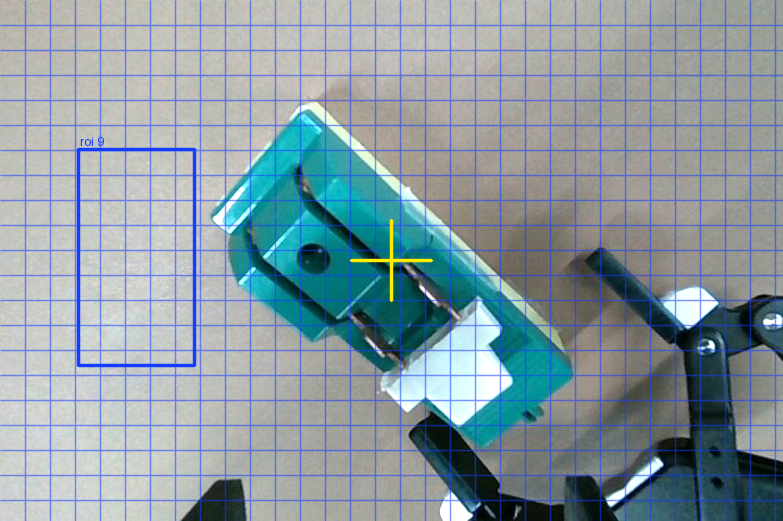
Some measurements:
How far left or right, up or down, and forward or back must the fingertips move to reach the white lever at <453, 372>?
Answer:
Estimate: 14 millimeters right, 37 millimeters up and 5 millimeters back.
